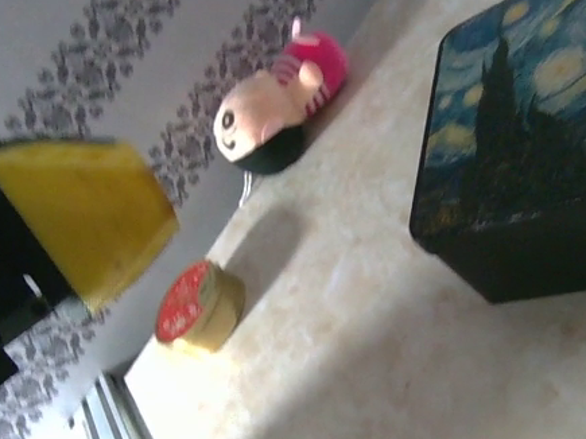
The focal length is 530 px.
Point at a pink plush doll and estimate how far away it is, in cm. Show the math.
Location: (260, 116)
Endpoints: (239, 166), (316, 34)
Apparent size = sqrt((316 - 239)^2 + (166 - 34)^2) = 153 px
Actual size: about 17.0 cm
Distance = focal length * actual size / apparent size = 530 * 17.0 / 153 = 58.9 cm
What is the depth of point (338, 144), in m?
0.566
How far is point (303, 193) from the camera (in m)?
0.566
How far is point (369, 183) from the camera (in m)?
0.497
